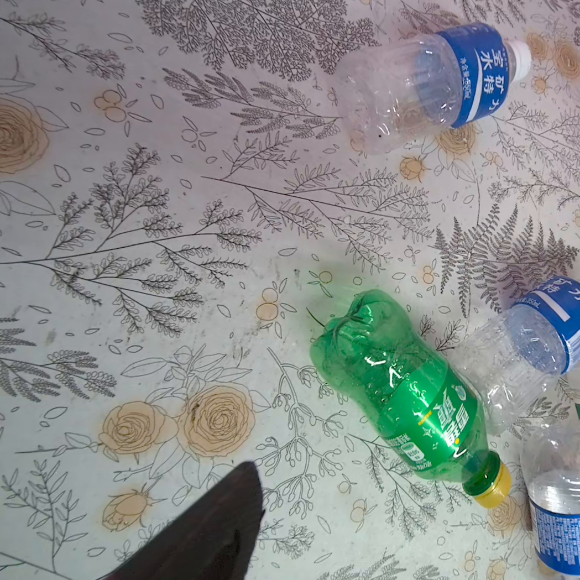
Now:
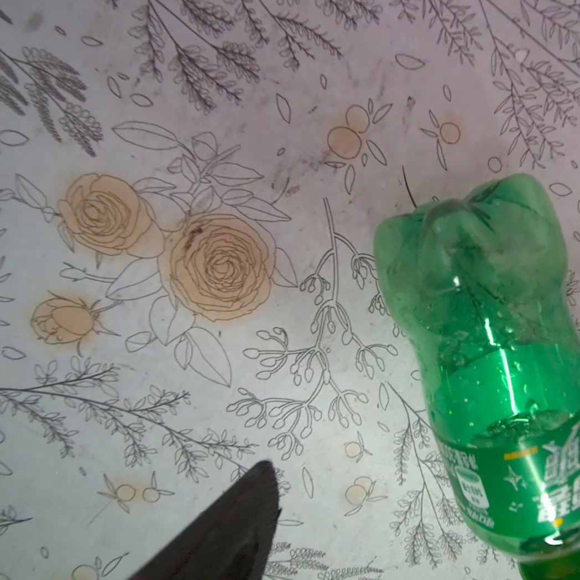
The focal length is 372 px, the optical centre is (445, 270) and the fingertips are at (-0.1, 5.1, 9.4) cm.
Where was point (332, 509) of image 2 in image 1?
[346, 533]
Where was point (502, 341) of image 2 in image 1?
[402, 374]
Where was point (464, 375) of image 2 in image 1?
[391, 404]
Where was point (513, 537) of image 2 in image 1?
[442, 463]
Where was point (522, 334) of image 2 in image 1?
[405, 364]
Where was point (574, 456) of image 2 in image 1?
[450, 405]
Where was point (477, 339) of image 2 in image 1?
[388, 380]
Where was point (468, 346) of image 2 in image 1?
[381, 384]
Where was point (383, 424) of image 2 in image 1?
[356, 460]
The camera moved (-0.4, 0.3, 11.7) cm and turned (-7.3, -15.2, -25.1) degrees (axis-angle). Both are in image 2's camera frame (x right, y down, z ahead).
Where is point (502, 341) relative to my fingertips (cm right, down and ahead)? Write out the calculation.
In image 1: (402, 374)
Lens distortion: small, but non-square pixels can throw off triangulation
Estimated depth ≈ 11.0 cm
Right of the camera = (x - centre x) · depth / focal length = (502 - 445) · 11.0 / 372 = 1.7 cm
Down from the camera = (y - centre y) · depth / focal length = (341 - 270) · 11.0 / 372 = 2.1 cm
From the fingertips = (right, down, depth) - fingertips = (1.7, 2.1, 11.0) - (-0.1, 5.1, 9.4) = (1.8, -3.0, 1.6) cm
Between the fingers? no
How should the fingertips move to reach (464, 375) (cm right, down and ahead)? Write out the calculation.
In image 1: (391, 404)
Lens distortion: small, but non-square pixels can throw off triangulation
Estimated depth ≈ 11.2 cm
Right of the camera ≈ 0.6 cm
Down from the camera ≈ 2.9 cm
From the fingertips = (right, down, depth) - fingertips = (0.6, 2.9, 11.2) - (-0.1, 5.1, 9.4) = (0.7, -2.2, 1.8) cm
Between the fingers? no
